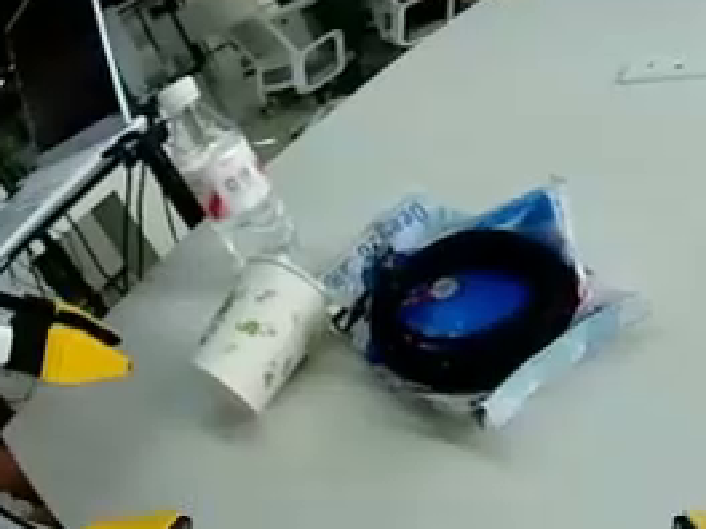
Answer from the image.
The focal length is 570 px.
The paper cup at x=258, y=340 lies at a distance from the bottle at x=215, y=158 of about 17.0 cm.
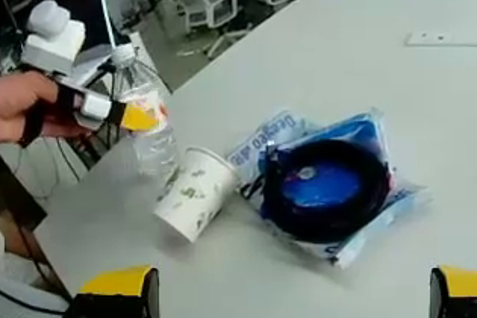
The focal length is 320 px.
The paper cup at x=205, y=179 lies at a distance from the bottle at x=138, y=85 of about 15.5 cm.
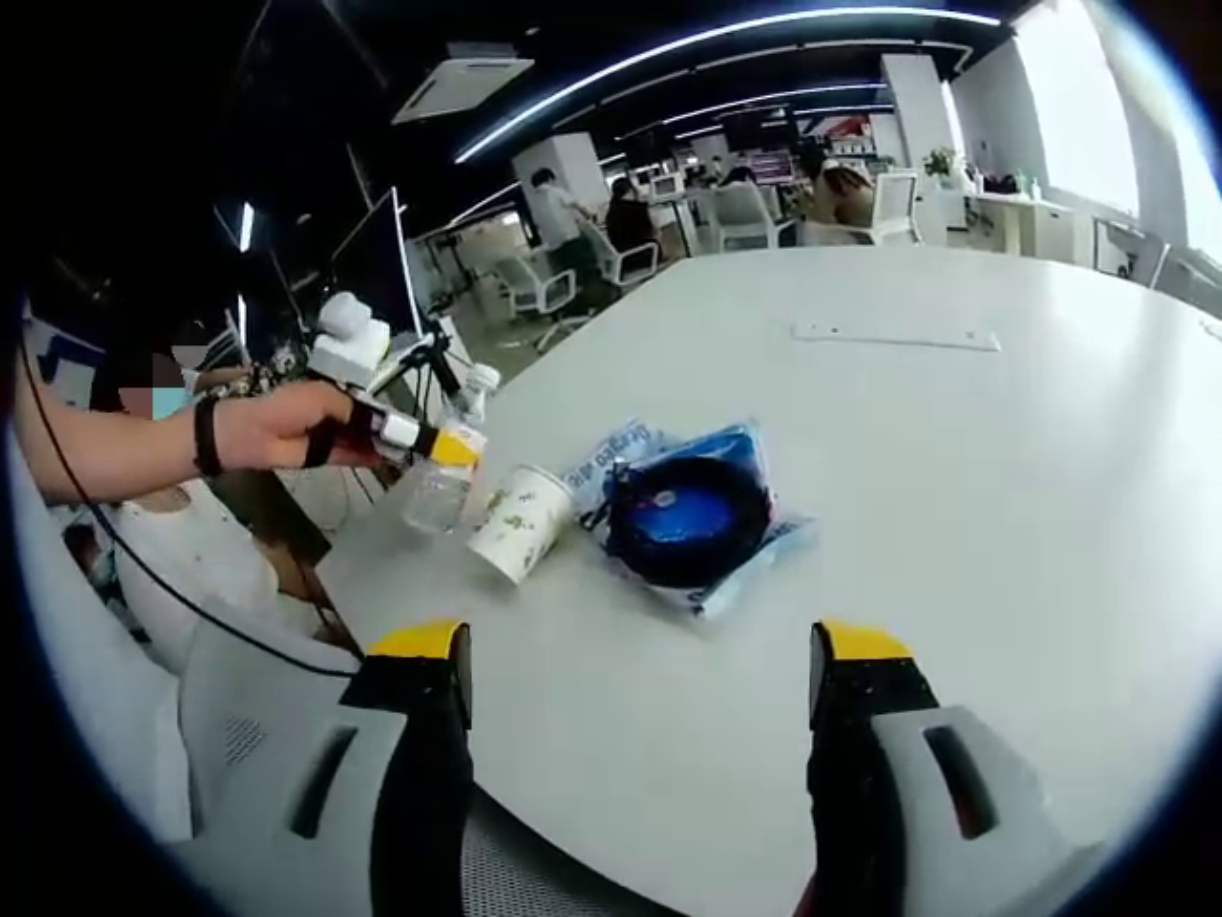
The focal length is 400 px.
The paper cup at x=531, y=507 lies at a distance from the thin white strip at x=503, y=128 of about 557.8 cm.
